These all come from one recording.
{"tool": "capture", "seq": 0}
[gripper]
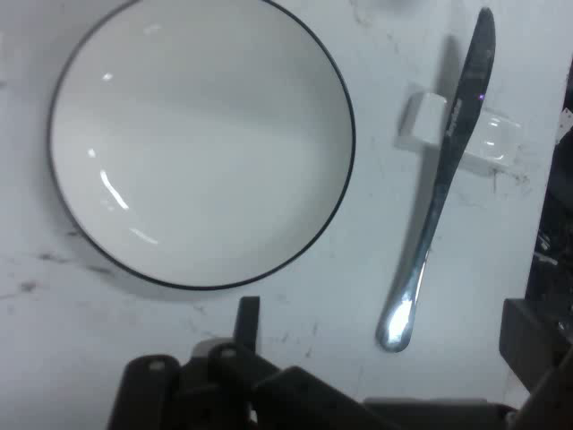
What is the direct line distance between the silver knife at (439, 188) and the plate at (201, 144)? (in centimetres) 15.8
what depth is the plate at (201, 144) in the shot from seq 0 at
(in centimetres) 34.6
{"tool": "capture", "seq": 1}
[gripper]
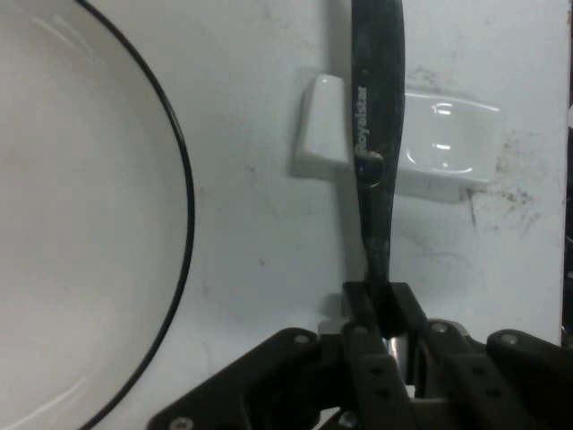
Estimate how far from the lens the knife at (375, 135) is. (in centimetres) 18.8
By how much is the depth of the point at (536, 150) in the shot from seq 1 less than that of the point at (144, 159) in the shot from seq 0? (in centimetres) 12.0
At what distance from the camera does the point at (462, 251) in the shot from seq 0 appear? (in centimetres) 37.7
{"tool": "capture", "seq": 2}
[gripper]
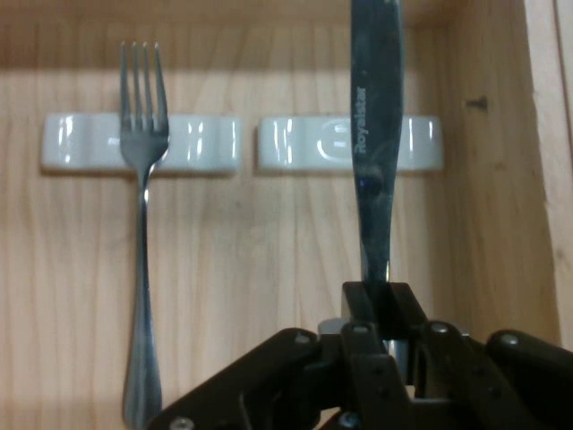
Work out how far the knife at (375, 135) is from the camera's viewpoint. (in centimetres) 17.6
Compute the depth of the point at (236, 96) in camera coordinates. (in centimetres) 31.7
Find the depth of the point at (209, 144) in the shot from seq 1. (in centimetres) 21.1
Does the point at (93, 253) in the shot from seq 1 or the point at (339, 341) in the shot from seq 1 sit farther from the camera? point at (93, 253) in the shot from seq 1
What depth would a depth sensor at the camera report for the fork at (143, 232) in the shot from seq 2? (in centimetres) 29.9
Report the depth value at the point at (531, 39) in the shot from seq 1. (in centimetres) 22.0
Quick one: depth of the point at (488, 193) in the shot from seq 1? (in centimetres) 21.9
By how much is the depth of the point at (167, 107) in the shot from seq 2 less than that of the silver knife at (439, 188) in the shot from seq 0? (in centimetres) 4.8
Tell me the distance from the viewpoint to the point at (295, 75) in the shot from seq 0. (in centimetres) 35.0
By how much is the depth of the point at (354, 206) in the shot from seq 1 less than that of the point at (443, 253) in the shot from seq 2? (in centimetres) 9.6
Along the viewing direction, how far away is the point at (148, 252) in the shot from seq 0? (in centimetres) 33.5
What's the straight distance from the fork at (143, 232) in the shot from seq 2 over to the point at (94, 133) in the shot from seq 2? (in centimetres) 6.1
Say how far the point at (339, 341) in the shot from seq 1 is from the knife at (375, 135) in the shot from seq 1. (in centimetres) 7.9
